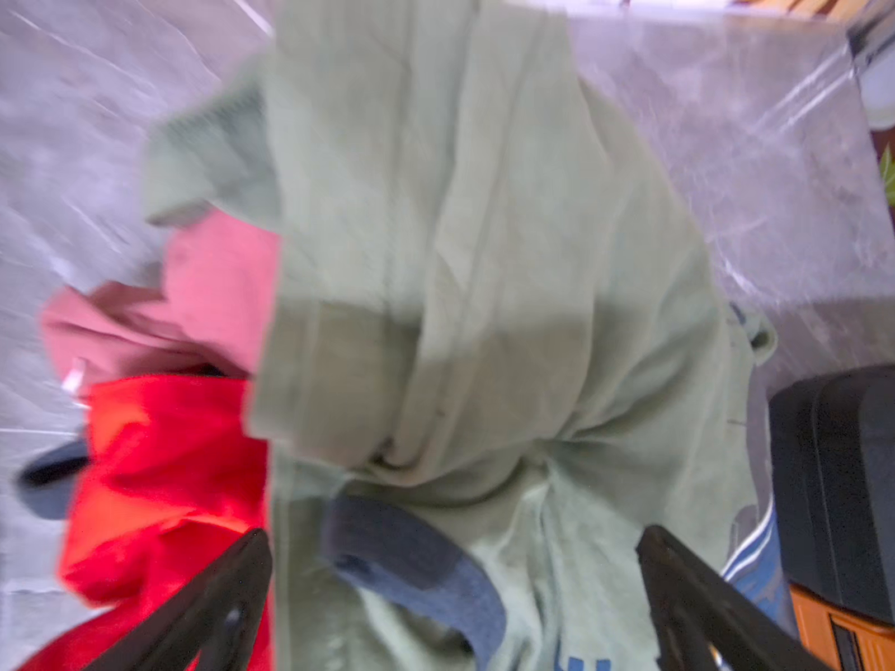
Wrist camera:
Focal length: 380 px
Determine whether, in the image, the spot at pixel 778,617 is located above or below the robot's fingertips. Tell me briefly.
The spot at pixel 778,617 appears below the robot's fingertips in the image.
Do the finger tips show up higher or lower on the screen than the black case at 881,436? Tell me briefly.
In the image, the finger tips appear lower than the black case at 881,436.
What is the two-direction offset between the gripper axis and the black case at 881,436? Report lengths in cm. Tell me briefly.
You'd move 20 cm to the right and 3 cm down.
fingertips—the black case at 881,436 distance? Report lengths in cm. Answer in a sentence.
The distance separating the black case at 881,436 from the fingertips is 22 cm.
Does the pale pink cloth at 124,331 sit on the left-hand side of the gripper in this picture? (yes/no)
Yes
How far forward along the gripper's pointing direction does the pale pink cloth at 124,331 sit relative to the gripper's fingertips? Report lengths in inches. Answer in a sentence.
Projected onto the approach axis, the distance from the fingertips to the pale pink cloth at 124,331 comes to 3 in.
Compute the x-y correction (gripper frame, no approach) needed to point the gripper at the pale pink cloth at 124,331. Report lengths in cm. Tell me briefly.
Move 13 cm to the left and 2 cm up.
